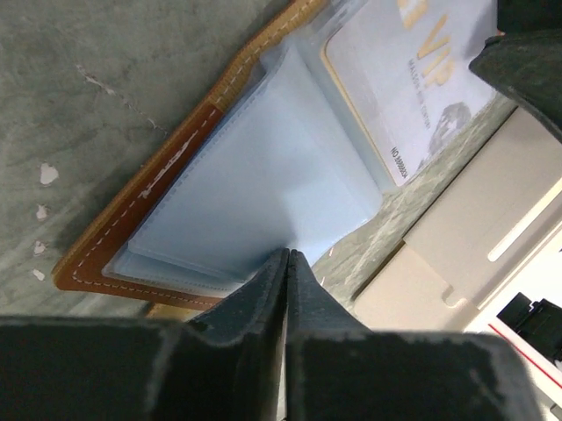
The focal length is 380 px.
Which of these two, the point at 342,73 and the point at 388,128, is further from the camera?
the point at 388,128

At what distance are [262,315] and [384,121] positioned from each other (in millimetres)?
77

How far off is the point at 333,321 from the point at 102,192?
2.45 inches

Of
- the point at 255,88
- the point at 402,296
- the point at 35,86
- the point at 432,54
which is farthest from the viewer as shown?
the point at 402,296

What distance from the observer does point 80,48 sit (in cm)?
7.2

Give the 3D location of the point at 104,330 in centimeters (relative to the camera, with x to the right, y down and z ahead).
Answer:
(-1.6, 1.1, 3.5)

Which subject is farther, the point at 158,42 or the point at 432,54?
the point at 432,54

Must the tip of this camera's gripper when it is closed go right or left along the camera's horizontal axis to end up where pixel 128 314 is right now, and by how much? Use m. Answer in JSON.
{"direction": "left", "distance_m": 0.053}

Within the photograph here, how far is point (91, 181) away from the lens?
0.295 ft

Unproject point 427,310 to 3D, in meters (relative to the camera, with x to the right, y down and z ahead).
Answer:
(0.085, 0.058, 0.214)

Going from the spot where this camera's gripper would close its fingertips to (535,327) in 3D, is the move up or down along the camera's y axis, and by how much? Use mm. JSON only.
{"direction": "down", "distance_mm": 137}

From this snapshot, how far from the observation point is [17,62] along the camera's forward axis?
0.068 meters

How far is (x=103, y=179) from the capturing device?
0.091 m

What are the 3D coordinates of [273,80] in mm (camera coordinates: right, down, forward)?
(-2, -32, 92)

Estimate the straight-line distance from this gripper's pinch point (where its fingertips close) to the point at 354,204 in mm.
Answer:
34

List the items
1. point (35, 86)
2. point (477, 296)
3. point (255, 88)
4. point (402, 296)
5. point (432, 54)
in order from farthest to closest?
point (402, 296) → point (477, 296) → point (432, 54) → point (255, 88) → point (35, 86)

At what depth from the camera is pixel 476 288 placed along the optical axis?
0.653 feet

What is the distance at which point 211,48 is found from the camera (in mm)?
86

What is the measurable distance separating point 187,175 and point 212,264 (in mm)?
38

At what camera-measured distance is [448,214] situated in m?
0.220

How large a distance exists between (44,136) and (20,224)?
0.88 inches

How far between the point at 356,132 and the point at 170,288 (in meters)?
0.078

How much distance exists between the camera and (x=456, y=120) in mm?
149

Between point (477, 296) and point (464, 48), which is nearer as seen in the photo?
point (464, 48)

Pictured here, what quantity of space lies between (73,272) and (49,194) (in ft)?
0.072

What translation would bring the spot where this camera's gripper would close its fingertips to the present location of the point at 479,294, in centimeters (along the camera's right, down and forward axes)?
(10.5, 2.7, 4.8)

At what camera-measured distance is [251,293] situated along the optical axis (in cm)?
9.8
